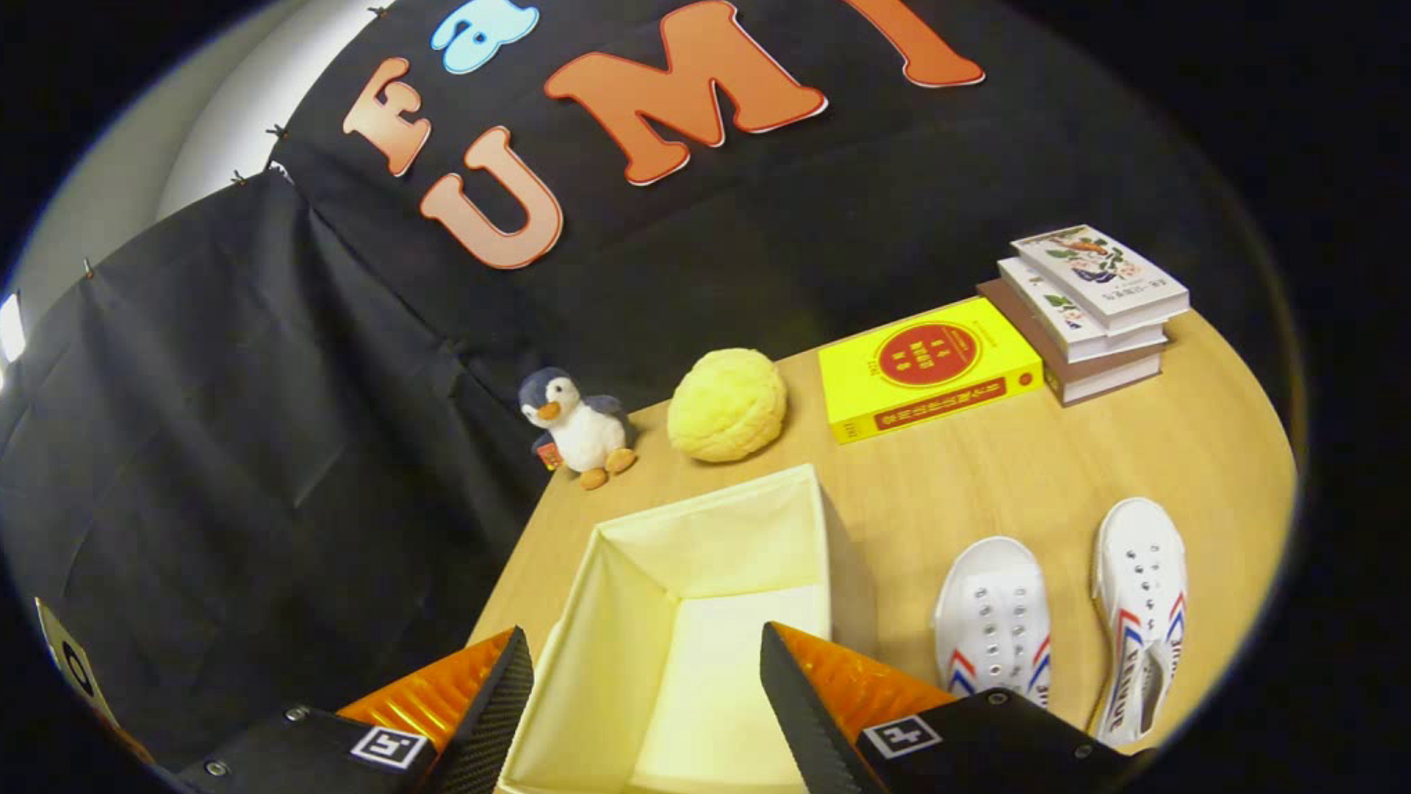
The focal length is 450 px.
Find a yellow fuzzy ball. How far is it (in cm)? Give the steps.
Position in the image: (726, 412)
Opposite edges: (670, 405), (785, 405)
Span in pixels = 785 - 670 = 115 px
Real span ≈ 14.0 cm
Depth = focal length × real span / span in pixels = 450 × 14.0 / 115 = 54.8 cm
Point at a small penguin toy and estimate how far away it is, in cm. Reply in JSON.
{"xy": [585, 421], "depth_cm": 68.3}
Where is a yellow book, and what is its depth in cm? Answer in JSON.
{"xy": [947, 359], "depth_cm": 41.8}
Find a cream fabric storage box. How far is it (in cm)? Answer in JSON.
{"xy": [652, 754], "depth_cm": 29.2}
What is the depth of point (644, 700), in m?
0.332
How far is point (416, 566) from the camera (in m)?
0.890
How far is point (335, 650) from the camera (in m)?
0.693
